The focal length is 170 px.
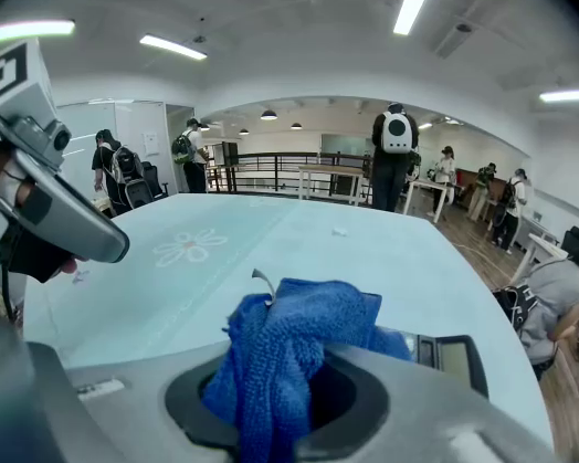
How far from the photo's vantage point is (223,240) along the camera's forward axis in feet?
1.075

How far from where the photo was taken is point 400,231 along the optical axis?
0.389 meters

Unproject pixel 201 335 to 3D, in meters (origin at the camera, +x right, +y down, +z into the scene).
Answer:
(-0.089, 0.103, 0.135)

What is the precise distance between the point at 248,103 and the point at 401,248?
4228 millimetres

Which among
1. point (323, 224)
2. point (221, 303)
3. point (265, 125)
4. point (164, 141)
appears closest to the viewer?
point (221, 303)

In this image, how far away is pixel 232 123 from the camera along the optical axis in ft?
17.075

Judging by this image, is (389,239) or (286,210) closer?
(389,239)

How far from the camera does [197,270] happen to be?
23.5 cm

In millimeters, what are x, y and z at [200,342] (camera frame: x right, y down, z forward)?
(-87, 106, 128)

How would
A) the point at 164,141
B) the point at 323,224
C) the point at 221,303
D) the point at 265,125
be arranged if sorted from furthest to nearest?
the point at 265,125
the point at 164,141
the point at 323,224
the point at 221,303

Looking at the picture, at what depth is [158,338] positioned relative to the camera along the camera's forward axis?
0.123m

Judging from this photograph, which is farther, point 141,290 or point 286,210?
point 286,210

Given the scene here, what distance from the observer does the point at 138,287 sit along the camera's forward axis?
0.188 metres

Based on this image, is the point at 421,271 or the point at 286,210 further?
the point at 286,210

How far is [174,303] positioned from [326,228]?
0.332 m

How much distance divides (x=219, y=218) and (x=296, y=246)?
0.265 m

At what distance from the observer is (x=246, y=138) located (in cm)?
540.2

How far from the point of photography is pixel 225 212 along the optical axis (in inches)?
19.49

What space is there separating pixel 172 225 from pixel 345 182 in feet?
12.167

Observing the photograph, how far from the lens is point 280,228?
385 millimetres

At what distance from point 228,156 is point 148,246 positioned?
3.204 metres

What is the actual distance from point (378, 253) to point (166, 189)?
140.50 inches

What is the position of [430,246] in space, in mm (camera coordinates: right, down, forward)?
(324, 26, 320)
